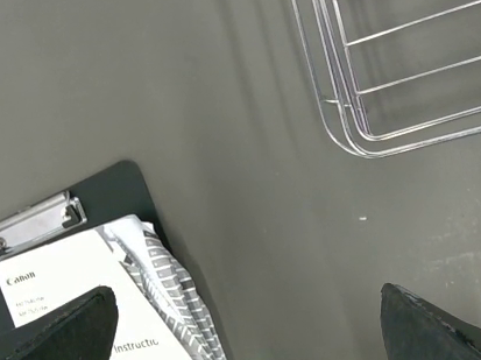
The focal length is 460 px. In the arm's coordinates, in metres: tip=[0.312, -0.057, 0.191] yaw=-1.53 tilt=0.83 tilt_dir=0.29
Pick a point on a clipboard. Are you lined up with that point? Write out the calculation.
Clipboard: at (114, 192)
Going straight down, the gripper lands at: (315, 246)
Offset right in the picture ≈ -0.155 m
Offset up in the picture ≈ 0.038 m
Picture right, in the arm's axes = (cos(yaw), sin(yaw)) = (cos(-1.53), sin(-1.53)) = (0.041, -0.999)
Picture up, in the arm's axes = (-sin(yaw), cos(yaw)) = (0.999, 0.041)
Move = offset right × picture right + offset up × picture up = -0.155 × (0.041, -0.999) + 0.038 × (0.999, 0.041) = (0.032, 0.156) m
New position = tip + move = (0.312, -0.057) + (0.032, 0.156) = (0.344, 0.099) m
Distance to move = √(0.032² + 0.156²) = 0.159 m
Lined up (within 0.02 m)? 0.159 ≥ 0.02, so no
